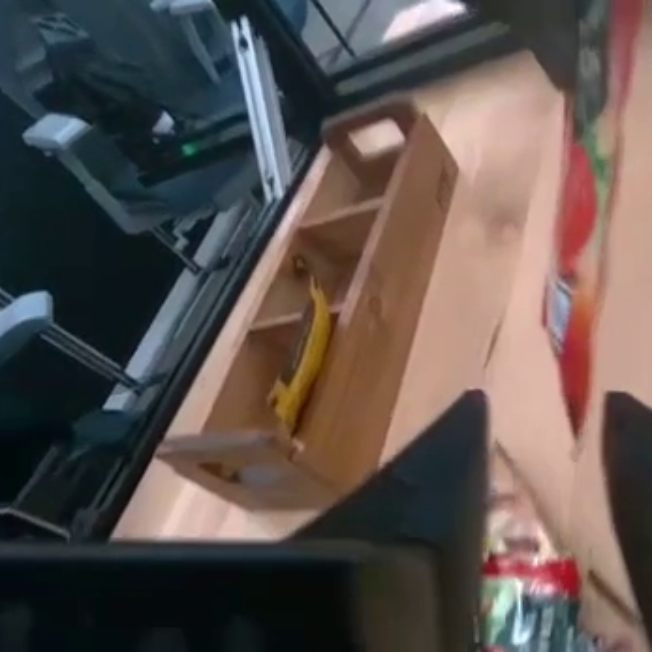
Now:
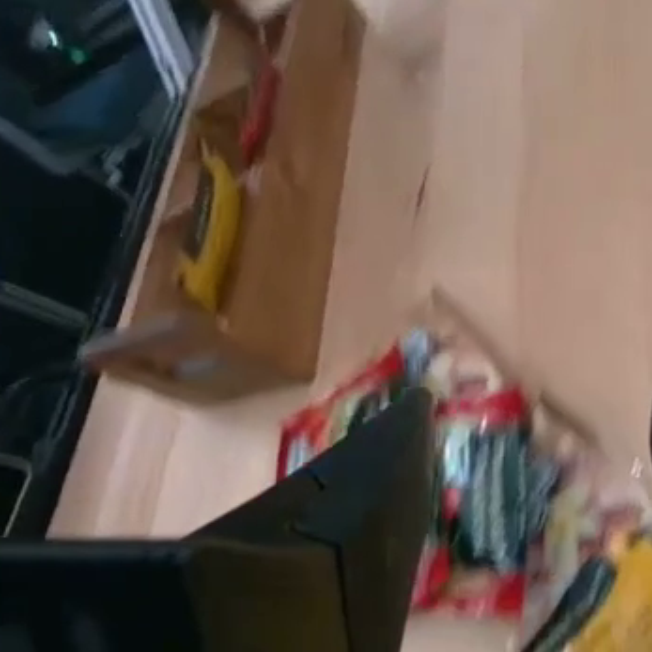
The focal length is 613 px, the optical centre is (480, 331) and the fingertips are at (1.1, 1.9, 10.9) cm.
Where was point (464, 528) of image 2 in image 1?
out of view
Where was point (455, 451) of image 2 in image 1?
[503, 613]
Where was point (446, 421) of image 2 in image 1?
[495, 579]
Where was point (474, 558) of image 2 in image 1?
out of view
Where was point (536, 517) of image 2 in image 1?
out of view
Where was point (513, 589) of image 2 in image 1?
out of view
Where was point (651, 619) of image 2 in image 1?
out of view
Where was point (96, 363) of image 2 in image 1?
[164, 457]
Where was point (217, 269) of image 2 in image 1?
[302, 395]
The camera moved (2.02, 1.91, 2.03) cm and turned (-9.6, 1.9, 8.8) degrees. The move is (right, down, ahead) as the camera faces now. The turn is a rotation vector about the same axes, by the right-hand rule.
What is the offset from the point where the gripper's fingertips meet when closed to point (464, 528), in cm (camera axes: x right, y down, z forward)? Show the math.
In image 1: out of view, so can't triangulate
Depth ≈ 18.4 cm
Right of the camera = (x - centre x) · depth / focal length = (464 - 480) · 18.4 / 613 = -0.5 cm
Down from the camera = (y - centre y) · depth / focal length = (528 - 331) · 18.4 / 613 = 5.9 cm
From the fingertips = (right, down, depth) - fingertips = (-0.5, 5.9, 18.4) - (1.1, 1.9, 10.9) = (-1.6, 4.0, 7.5) cm
Between the fingers? no
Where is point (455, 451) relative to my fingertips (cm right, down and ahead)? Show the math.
In image 1: (503, 613)
Lens distortion: small
With the camera's turn undone = (503, 613) rotated by (9.6, -1.9, -8.8) degrees = (515, 492)
Shift in x = 515 - 455 = 60 px
Pixels from centre = 515 - 480 = 35 px
Depth = (focal length · move right - pixels from centre · move ahead) / shift = (613 · 2.02 - 35 · 2.03) / 60 = (1238.26 - 71.05) / 60 = 1167.21 / 60 = 19.5 cm
Right of the camera = (x - centre x) · depth / focal length = (455 - 480) · 19.5 / 613 = -0.8 cm
Down from the camera = (y - centre y) · depth / focal length = (451 - 331) · 19.5 / 613 = 3.8 cm
From the fingertips = (right, down, depth) - fingertips = (-0.8, 3.8, 19.5) - (1.1, 1.9, 10.9) = (-1.9, 1.9, 8.6) cm
Between the fingers? no
